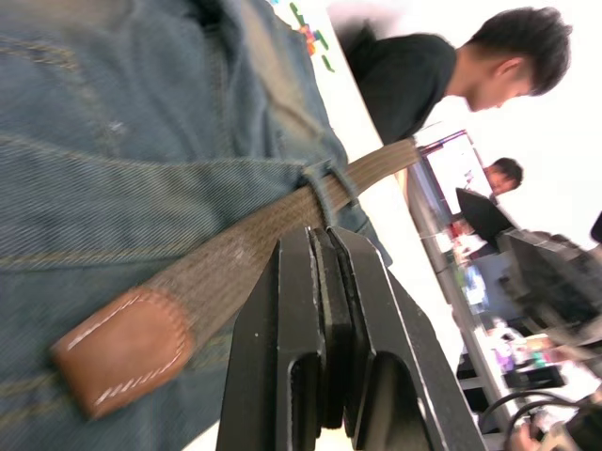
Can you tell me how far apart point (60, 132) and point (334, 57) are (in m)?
0.52

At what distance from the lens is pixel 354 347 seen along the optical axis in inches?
2.39

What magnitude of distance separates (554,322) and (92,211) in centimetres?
26.7

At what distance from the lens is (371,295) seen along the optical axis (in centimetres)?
6.4

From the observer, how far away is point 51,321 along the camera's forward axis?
4.31 inches

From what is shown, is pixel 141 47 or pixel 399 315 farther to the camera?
pixel 141 47

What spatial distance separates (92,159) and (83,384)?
8.1cm

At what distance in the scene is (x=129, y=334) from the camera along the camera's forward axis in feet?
0.40

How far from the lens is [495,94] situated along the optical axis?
3.049ft

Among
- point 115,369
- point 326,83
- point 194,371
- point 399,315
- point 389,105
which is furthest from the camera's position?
point 389,105

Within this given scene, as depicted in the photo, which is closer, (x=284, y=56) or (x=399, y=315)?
(x=399, y=315)

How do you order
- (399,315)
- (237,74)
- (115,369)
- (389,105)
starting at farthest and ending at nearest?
(389,105)
(237,74)
(115,369)
(399,315)

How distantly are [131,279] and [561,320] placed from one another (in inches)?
9.75

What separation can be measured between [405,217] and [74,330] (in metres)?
0.59

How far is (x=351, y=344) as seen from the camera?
6.2 centimetres

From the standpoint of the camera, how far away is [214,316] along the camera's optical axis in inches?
6.10

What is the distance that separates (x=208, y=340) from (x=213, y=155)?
0.10 metres

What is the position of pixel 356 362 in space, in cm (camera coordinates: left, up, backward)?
(-1.0, -2.3, -6.1)

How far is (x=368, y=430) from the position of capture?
0.06 m

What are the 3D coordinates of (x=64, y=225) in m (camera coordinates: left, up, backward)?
(0.079, -0.001, -0.123)

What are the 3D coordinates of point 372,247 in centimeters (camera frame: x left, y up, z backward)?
(-1.5, -0.5, -7.5)

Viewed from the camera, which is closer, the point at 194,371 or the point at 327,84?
the point at 194,371

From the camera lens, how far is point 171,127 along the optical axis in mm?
188
